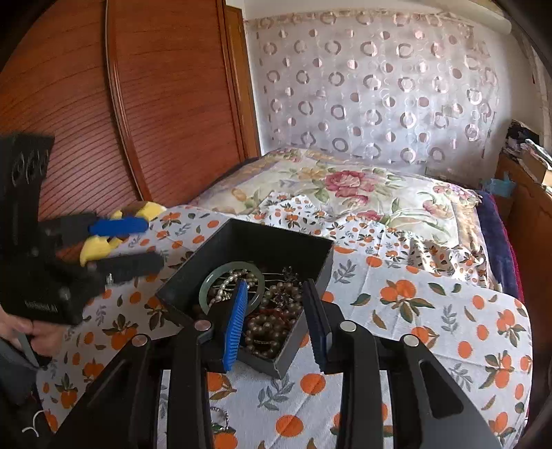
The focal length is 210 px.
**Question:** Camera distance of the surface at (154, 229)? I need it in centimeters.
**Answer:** That's 36.4 centimeters.

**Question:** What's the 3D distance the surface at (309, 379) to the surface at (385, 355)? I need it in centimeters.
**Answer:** Just about 11.6 centimeters.

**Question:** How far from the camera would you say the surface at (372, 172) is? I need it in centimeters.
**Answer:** The camera is 106.0 centimeters from the surface at (372, 172).

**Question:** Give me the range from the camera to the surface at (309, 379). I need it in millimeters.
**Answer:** Roughly 147 millimeters.

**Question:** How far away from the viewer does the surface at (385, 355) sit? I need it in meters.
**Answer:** Roughly 0.061 meters from the viewpoint.

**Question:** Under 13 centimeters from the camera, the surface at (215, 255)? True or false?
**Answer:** false

